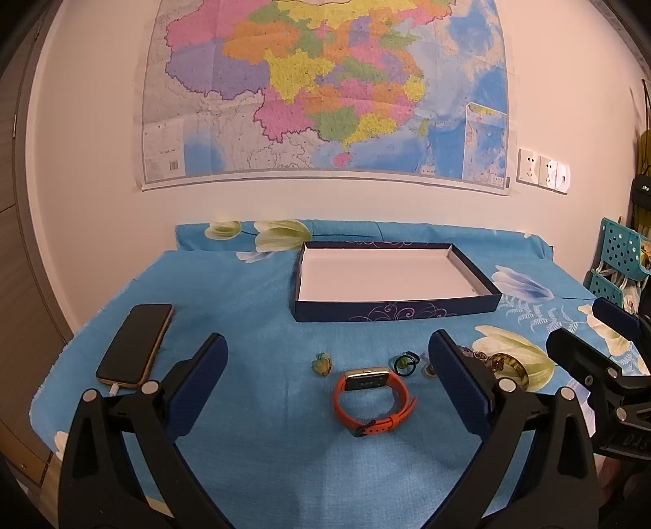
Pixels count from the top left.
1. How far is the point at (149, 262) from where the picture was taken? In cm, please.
Roughly 57.9 centimetres.
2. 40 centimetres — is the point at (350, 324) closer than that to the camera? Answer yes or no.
Yes.
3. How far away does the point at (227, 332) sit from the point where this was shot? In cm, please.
Roughly 27.4 centimetres.
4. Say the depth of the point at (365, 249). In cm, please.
Roughly 46.0 centimetres.
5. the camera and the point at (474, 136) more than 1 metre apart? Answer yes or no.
No.
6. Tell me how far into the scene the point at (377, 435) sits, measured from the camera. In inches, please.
Roughly 6.6 inches.
